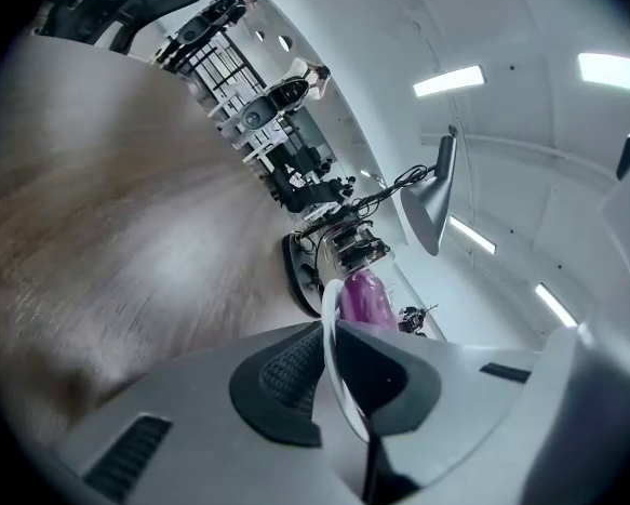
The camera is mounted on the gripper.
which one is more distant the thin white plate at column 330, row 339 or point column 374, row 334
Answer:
The thin white plate at column 330, row 339
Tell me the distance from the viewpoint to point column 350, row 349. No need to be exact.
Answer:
9 centimeters
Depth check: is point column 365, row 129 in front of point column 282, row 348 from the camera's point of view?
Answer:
No
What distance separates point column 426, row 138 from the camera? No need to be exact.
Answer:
272 centimeters
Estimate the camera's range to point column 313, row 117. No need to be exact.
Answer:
346 centimeters
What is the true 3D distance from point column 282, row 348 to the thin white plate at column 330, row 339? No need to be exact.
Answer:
4 centimeters
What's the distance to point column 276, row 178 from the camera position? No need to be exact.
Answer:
188 centimeters
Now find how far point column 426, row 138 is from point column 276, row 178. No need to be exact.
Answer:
352 centimeters
